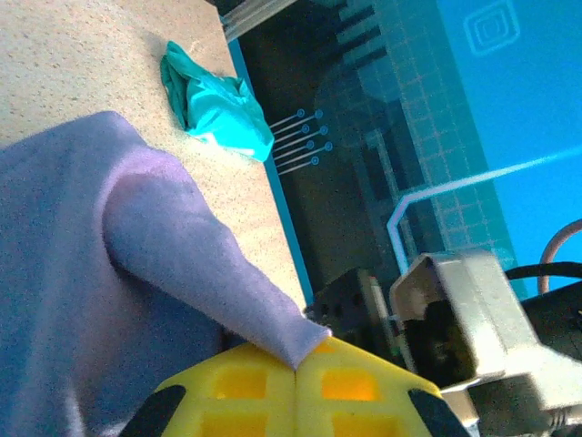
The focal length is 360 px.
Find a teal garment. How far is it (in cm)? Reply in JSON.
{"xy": [216, 109], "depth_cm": 55.6}
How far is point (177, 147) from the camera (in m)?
0.544
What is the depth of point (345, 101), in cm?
73.4
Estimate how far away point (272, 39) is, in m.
0.794
